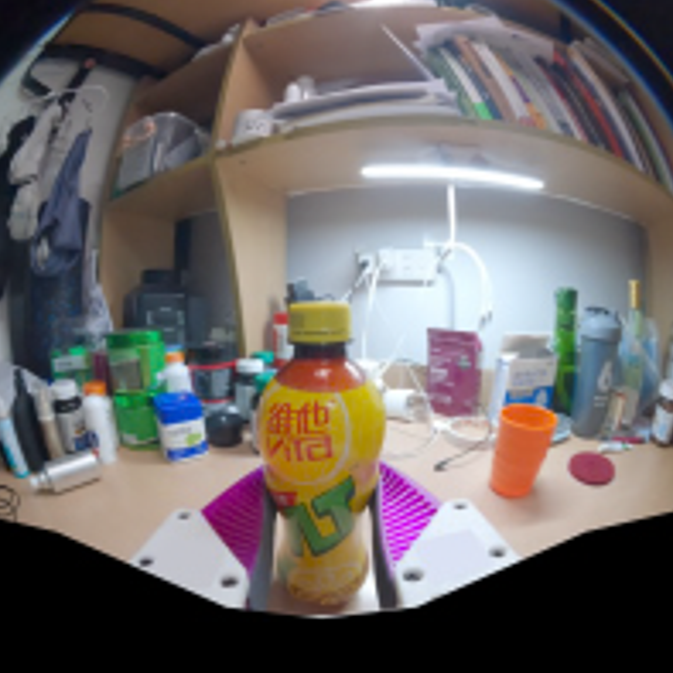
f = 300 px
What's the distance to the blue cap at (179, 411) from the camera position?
32.8 centimeters.

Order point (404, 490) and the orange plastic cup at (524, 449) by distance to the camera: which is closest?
Point (404, 490).

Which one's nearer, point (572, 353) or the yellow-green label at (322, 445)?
The yellow-green label at (322, 445).

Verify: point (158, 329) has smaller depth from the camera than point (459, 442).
No.

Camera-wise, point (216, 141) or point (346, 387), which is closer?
Point (346, 387).

